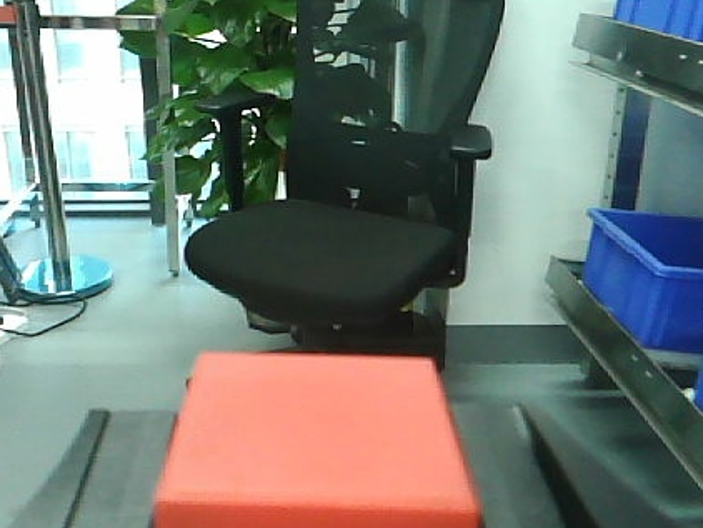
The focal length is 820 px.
Report the depth value at point (603,145).

6.3 feet

Need depth of point (92,375) from the camera.

6.7 feet

What is the true 3D distance from the block at (319,490) to point (52,305)?

8.1 feet

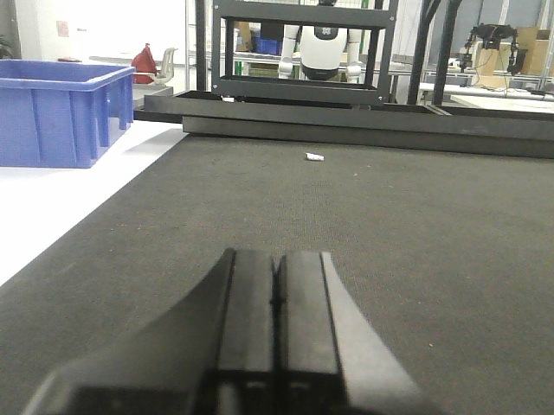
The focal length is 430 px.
Report the depth value at point (200,78).

6.4 feet

Need depth of the long black ledge at (364,130) from the camera.

3.1 feet

What is the true 3D distance from point (294,167) to the black rack at (298,87)?

2.8 feet

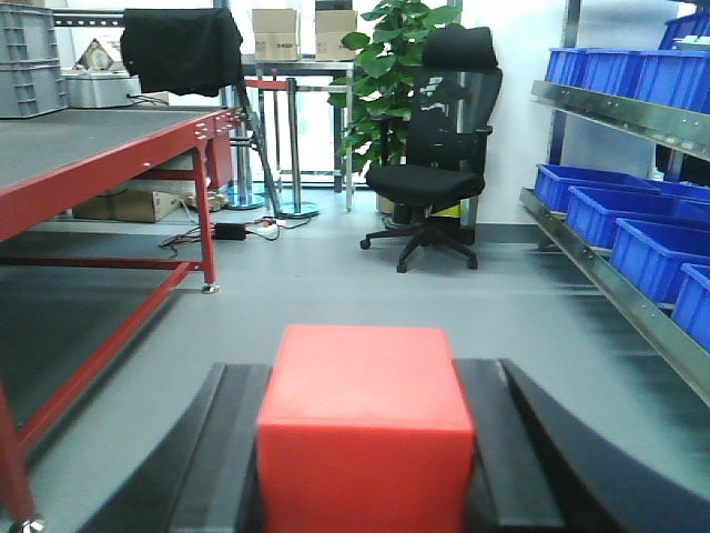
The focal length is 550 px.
Report the depth value at the magnetic block at (366,426).

0.3 feet

Need depth of point (129,120) from the camera.

7.5 feet

What is the true 3D distance from point (129,120) to the magnetic block at (366,426)?

8.1 feet

